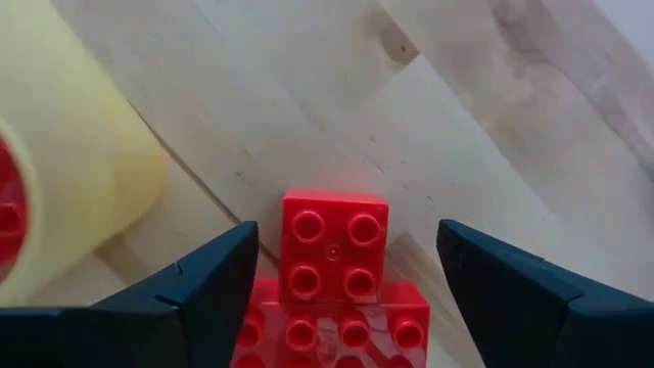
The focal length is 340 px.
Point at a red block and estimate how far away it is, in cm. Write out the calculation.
Location: (334, 225)
Edges: (330, 301), (336, 194)
Apparent span = sqrt((336 - 330)**2 + (301 - 194)**2) = 107 px
Physical span ~ 3.3 cm
Depth = focal length * physical span / apparent span = 340 * 3.3 / 107 = 10.5 cm
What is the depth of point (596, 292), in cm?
6.3
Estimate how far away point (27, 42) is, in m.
0.10
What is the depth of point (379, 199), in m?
0.11
